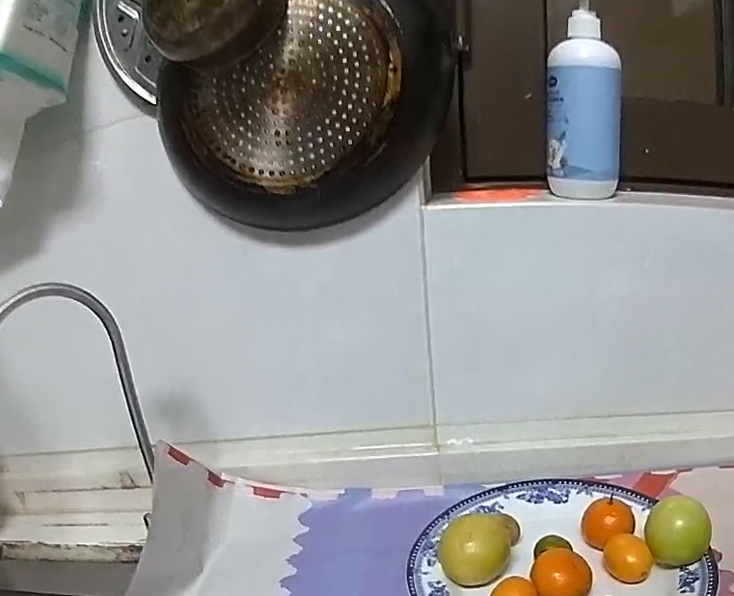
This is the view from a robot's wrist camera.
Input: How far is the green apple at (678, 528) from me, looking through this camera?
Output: approx. 33.0 cm
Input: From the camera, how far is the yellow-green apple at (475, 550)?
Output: approx. 35.1 cm
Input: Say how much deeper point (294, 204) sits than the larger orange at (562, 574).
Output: approx. 12.1 cm
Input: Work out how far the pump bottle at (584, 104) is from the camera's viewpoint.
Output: approx. 42.6 cm
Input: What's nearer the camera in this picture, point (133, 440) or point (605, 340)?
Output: point (605, 340)
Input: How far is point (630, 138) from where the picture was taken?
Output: approx. 48.7 cm
